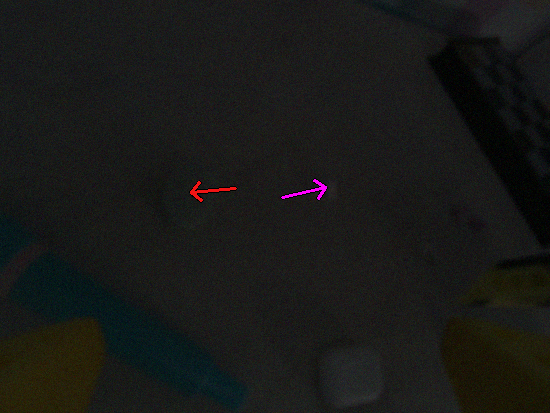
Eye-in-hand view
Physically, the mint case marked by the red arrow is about 61 mm in length.
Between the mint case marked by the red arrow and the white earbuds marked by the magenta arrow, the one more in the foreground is the mint case.
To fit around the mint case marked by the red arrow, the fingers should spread 41 mm.
